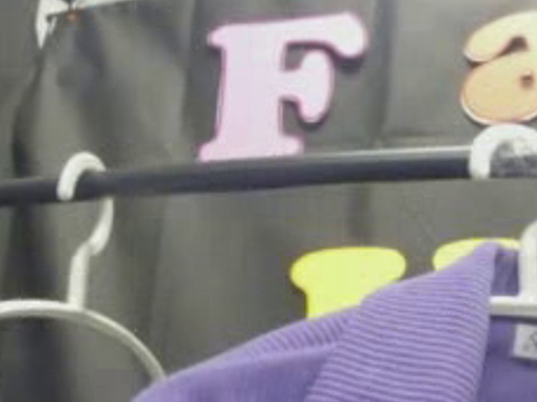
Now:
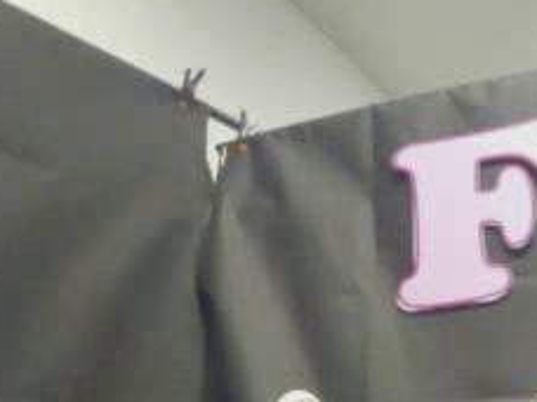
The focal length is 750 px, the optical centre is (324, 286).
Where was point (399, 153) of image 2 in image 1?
[215, 32]
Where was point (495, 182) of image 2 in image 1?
[299, 63]
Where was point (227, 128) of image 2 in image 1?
[59, 0]
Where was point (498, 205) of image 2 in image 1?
[298, 83]
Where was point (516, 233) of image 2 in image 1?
[311, 110]
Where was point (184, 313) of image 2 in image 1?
out of view
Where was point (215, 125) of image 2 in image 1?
out of view
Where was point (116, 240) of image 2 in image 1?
out of view
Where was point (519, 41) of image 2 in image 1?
out of view
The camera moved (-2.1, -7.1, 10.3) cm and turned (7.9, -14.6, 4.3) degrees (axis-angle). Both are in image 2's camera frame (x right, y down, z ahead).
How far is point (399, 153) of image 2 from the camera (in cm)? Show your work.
Match in image 1: (215, 32)
Lens distortion: too large to triangulate
Depth by eye ≈ 119.4 cm
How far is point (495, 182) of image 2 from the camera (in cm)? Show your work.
Match in image 1: (299, 63)
Lens distortion: too large to triangulate
Depth by eye ≈ 110.0 cm
